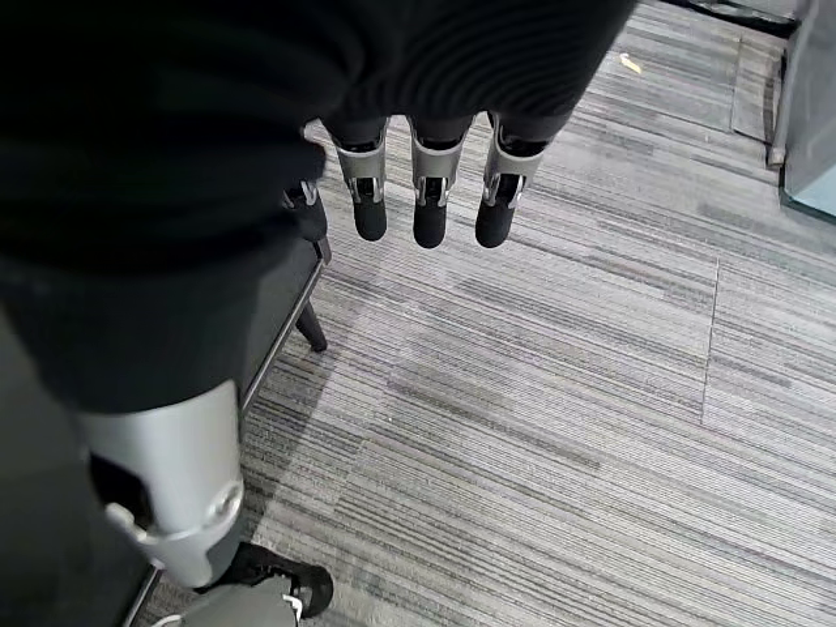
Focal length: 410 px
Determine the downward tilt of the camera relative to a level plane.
64°
